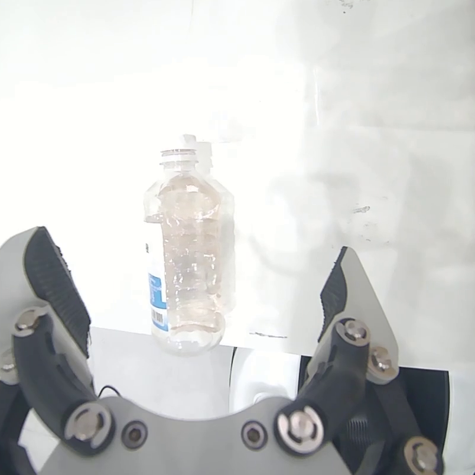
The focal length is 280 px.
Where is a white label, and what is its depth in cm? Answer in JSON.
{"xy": [154, 240], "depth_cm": 22.1}
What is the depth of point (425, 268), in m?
0.238
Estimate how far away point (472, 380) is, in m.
0.513
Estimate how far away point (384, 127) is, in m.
0.220
